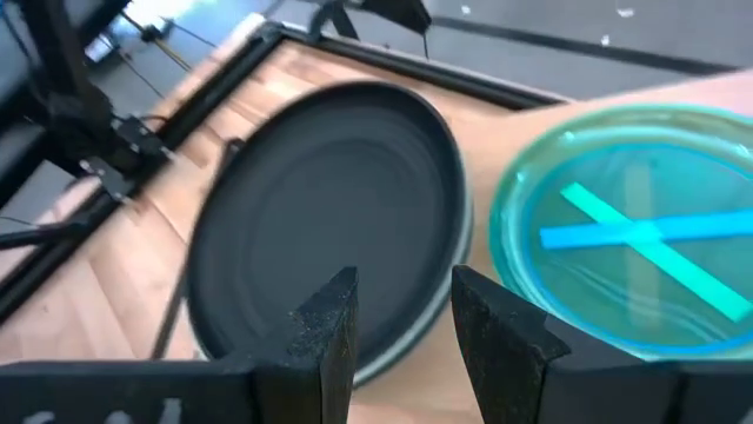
(1) How far forward is the small teal plate seen at (637,236), measured from the fingertips along where the gripper points? Use a full sentence.
Solution: The along-axis distance from the fingertips to the small teal plate seen at (637,236) works out to 3.6 inches.
(2) What's the z-distance of the black plate seen at (330,201) from the camera? Use a full sentence.
Solution: From the viewpoint of this photo, the black plate seen at (330,201) is 9.8 inches away.
(3) I need to line up with the black plate seen at (330,201). How far sideways? Use a full sentence.
Solution: The side-to-side move that centers the gripper on the black plate seen at (330,201) is 1.6 inches to the left.
